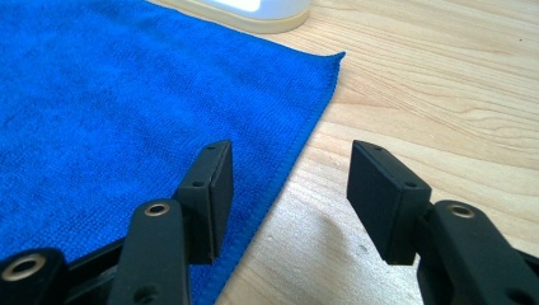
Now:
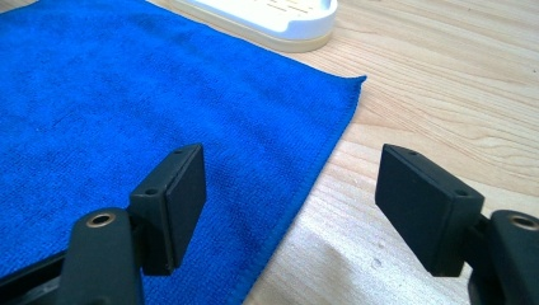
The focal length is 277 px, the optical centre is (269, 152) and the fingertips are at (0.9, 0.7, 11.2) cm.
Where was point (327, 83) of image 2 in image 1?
[304, 63]
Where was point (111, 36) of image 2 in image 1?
[71, 25]
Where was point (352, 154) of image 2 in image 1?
[333, 135]
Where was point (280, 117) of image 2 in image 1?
[254, 100]
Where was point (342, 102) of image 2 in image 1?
[321, 81]
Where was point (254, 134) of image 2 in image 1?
[227, 119]
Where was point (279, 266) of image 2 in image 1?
[255, 259]
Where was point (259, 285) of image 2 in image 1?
[235, 282]
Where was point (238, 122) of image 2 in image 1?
[209, 108]
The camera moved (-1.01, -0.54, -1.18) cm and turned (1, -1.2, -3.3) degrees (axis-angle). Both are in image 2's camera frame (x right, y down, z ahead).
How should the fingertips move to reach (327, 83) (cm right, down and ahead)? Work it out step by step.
Match in image 1: (304, 63)
Lens distortion: small
Corrected for the turn = (304, 63) rotated by (-1, 1.2, 3.3) degrees = (315, 70)
Shift in y = 70 − 83 = -13 px
Pixels from centre = 70 − 152 = -82 px
Depth = (focal length × move down − pixels from centre × move ahead) ÷ shift = (277 × (-0.54) − (-82) × (-1.18)) ÷ (-13) = (-149.58 − 96.76) ÷ (-13) = -246.34 ÷ (-13) = 18.9 cm
Right of the camera = (x − centre x) × depth ÷ focal length = (327 − 269) × 18.9 ÷ 277 = 4.0 cm
Down from the camera = (y − centre y) × depth ÷ focal length = (83 − 152) × 18.9 ÷ 277 = -4.7 cm
From the fingertips = (right, down, depth) − fingertips = (4.0, -4.7, 18.9) − (0.9, 0.7, 11.2) = (3.1, -5.4, 7.7) cm
If I closed now, would that point be between the fingertips? no
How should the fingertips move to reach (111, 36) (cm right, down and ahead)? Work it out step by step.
Match in image 1: (71, 25)
Lens distortion: small
Corrected for the turn = (71, 25) rotated by (-1, 1.2, 3.3) degrees = (88, 22)
Shift in x = 88 − 111 = -23 px
Pixels from centre = 88 − 269 = -181 px
Depth = (focal length × move right − pixels from centre × move ahead) ÷ shift = (277 × (-1.01) − (-181) × (-1.18)) ÷ (-23) = (-279.77 − 213.58) ÷ (-23) = -493.35 ÷ (-23) = 21.4 cm
Right of the camera ≈ -12.3 cm
Down from the camera ≈ -9.1 cm
From the fingertips = (right, down, depth) − fingertips = (-12.3, -9.1, 21.4) − (0.9, 0.7, 11.2) = (-13.2, -9.8, 10.2) cm
If I closed now, would that point be between the fingertips? no
